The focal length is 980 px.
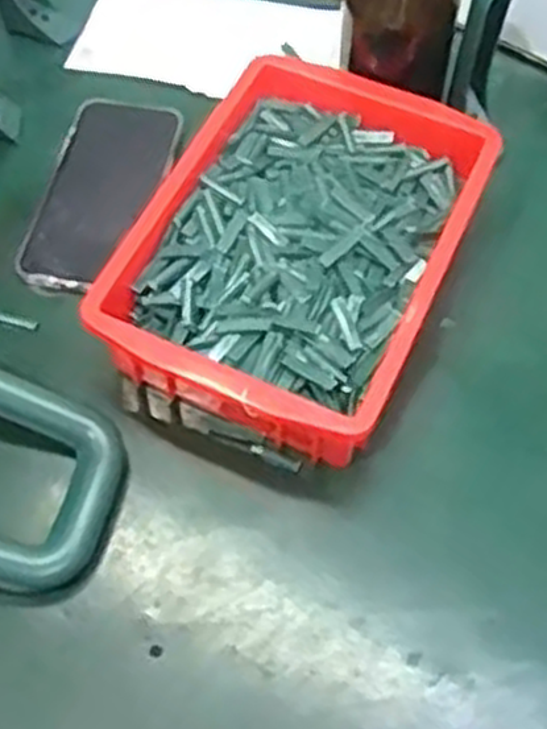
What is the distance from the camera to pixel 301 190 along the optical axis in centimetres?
63.1

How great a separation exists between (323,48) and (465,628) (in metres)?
0.45

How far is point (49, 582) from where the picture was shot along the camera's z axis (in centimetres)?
55.3

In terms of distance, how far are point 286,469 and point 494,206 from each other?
25.5cm

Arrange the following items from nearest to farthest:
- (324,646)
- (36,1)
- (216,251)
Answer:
(324,646), (216,251), (36,1)

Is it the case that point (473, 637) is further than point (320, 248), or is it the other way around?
point (320, 248)

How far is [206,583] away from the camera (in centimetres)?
56.1

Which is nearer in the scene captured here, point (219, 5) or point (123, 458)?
point (123, 458)

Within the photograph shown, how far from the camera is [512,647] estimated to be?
21.37 inches

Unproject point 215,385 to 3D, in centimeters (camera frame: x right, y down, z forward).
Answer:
(-3.2, 1.1, 54.0)

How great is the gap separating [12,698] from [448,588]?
242 mm

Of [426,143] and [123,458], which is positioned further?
[426,143]

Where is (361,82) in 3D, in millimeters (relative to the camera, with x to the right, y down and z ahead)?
(61, -195, 662)

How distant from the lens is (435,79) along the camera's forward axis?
680 mm

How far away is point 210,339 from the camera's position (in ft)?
1.91

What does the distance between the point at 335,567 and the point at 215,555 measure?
6.8 centimetres

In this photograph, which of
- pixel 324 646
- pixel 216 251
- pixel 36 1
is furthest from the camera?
pixel 36 1

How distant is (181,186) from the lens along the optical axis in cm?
60.8

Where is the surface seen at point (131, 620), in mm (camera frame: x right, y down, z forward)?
(-77, 137, 550)

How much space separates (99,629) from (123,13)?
484 mm

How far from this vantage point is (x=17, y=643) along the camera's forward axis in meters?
0.55

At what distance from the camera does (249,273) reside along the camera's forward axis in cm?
59.9

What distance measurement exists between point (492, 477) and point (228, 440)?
15.9 centimetres
